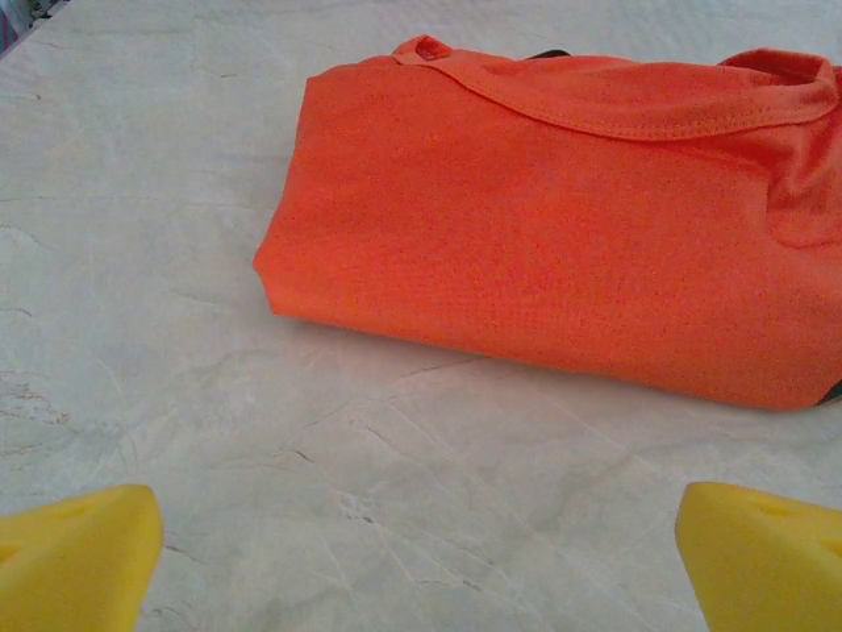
How far sideways, vertically and forward or back is the orange fabric at (607,216) from the tool tip, in cm? Reply in plain English. -> The fingertips need to go 6.1 centimetres to the right, 2.9 centimetres up and 9.4 centimetres forward.
